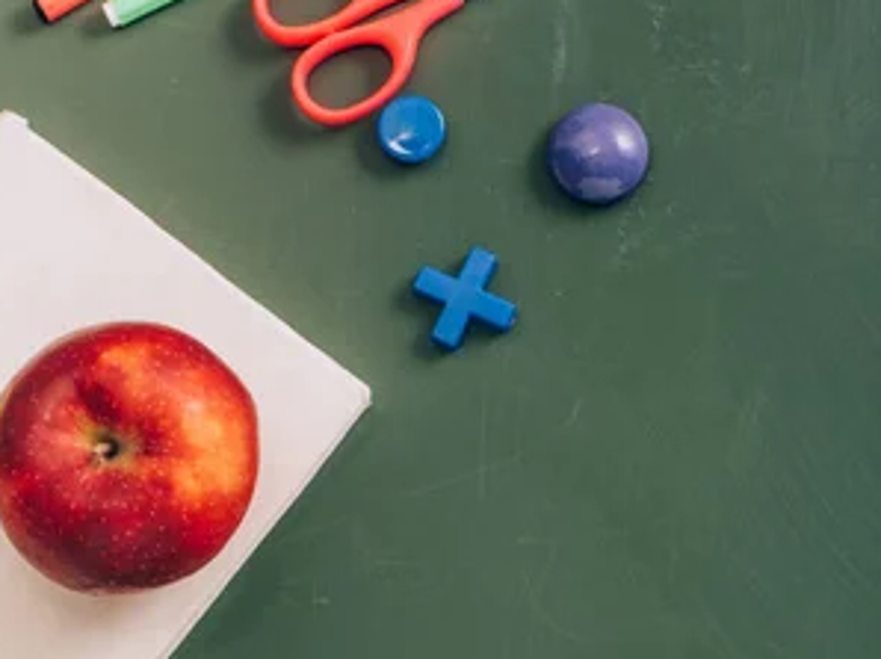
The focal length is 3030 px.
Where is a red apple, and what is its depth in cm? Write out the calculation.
Pixel: (122, 456)
Edges: (13, 539), (235, 376)
Size in the image = sqrt((235 - 13)^2 + (539 - 376)^2) = 275 px
Actual size: about 7.7 cm
Depth = focal length * actual size / size in the image = 3030 * 7.7 / 275 = 84.8 cm
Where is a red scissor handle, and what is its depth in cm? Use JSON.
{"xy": [356, 25], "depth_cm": 90.6}
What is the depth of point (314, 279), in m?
0.904
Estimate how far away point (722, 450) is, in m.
0.893
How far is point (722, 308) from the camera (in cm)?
89.9
